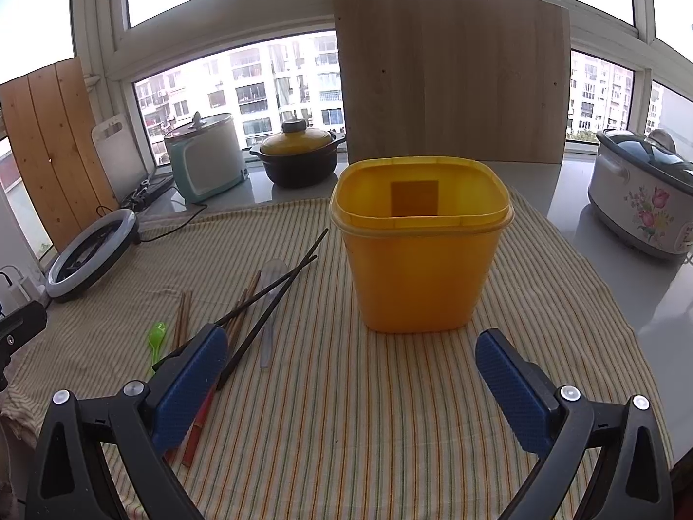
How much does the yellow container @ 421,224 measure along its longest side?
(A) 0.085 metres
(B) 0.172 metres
B
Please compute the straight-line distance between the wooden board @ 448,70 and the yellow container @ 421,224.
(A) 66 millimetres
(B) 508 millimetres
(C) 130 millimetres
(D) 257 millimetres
B
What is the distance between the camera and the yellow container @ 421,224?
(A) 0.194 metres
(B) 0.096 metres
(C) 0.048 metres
A
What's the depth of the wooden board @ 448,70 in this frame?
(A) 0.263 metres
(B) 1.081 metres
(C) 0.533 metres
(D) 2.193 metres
C
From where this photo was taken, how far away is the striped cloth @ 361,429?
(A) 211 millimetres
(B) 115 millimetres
A
